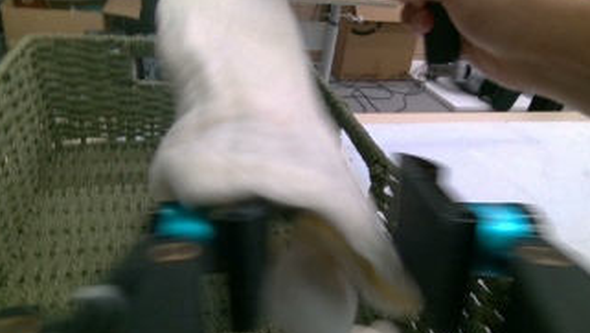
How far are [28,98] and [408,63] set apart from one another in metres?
2.629

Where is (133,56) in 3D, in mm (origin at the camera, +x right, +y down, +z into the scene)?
(-161, -110, 396)

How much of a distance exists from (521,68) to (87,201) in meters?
0.342

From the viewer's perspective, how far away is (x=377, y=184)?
25.0cm

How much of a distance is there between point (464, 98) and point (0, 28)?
2969 millimetres

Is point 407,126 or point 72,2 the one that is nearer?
point 407,126

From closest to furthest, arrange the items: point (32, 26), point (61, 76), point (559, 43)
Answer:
point (559, 43)
point (61, 76)
point (32, 26)

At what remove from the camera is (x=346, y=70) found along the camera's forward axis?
2571 mm

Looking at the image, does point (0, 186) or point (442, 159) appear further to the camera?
point (442, 159)

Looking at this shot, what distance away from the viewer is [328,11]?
7.232 ft

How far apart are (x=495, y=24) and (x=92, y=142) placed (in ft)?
1.273

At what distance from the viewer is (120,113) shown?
0.419 metres

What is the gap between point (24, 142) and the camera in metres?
0.324

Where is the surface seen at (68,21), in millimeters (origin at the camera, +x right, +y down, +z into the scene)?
(-1253, -805, 2196)

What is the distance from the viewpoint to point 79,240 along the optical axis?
308 millimetres

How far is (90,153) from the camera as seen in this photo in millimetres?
408

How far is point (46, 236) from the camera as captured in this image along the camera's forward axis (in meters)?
0.308
